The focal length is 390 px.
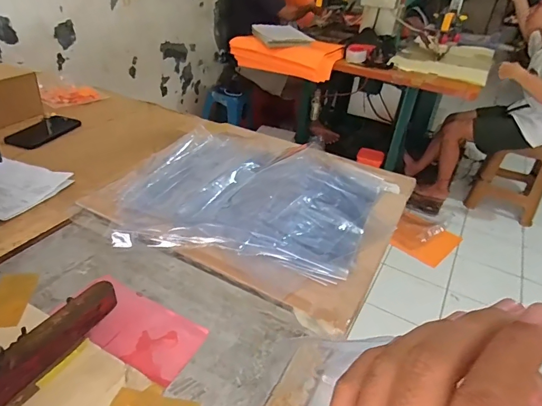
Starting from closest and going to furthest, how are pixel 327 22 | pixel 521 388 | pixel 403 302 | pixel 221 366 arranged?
1. pixel 521 388
2. pixel 221 366
3. pixel 403 302
4. pixel 327 22

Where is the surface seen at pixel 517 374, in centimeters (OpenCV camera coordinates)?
(8.0, 5.6, 13.2)

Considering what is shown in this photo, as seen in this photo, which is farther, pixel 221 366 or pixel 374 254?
pixel 374 254

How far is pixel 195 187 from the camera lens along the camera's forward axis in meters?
0.682

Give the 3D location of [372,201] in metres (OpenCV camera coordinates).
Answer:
(0.183, -0.003, 0.716)

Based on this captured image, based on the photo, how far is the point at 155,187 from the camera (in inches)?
26.19

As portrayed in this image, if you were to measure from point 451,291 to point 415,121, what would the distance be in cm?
126.0

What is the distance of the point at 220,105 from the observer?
2.583 metres

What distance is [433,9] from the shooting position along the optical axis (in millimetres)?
2230

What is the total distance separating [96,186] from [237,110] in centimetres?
198.0

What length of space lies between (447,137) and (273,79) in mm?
1187

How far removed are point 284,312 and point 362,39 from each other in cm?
234.4

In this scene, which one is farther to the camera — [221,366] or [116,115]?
[116,115]

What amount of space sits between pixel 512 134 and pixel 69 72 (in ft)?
8.045

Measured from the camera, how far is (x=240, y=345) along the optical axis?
439mm

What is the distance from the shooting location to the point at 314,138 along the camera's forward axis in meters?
2.744

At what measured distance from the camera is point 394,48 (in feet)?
7.504

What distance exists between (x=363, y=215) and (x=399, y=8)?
1.983 m

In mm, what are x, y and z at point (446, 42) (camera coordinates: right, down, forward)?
(965, -884, 2205)

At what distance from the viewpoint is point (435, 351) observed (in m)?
0.150

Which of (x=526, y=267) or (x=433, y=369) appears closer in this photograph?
(x=433, y=369)

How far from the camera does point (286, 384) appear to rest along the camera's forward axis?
15.65 inches

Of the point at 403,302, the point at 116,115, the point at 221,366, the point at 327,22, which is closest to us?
the point at 221,366
